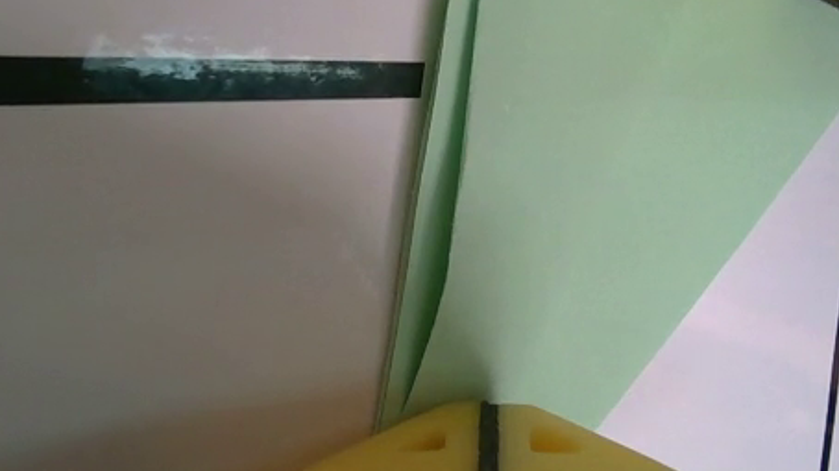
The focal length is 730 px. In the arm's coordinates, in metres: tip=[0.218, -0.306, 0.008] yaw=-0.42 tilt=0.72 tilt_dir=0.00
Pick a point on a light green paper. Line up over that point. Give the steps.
Light green paper: pixel (658, 80)
Spot straight below the gripper: (473, 432)
Gap right in the picture ≈ 0.034 m
Gap up in the picture ≈ 0.045 m
Picture right, in the arm's axes = (cos(yaw), sin(yaw)) = (cos(-0.42), sin(-0.42)) = (0.913, -0.408)
Picture up, in the arm's axes = (-sin(yaw), cos(yaw)) = (0.408, 0.913)
Move = gap right * picture right + gap up * picture up = 0.034 * (0.913, -0.408) + 0.045 * (0.408, 0.913) = (0.049, 0.027) m
New position = tip + move = (0.218, -0.306) + (0.049, 0.027) = (0.267, -0.279) m
Length of the move = sqrt(0.049^2 + 0.027^2) = 0.056 m
Lined up before moving (within 0.02 m)? 0.056 >= 0.02, so no
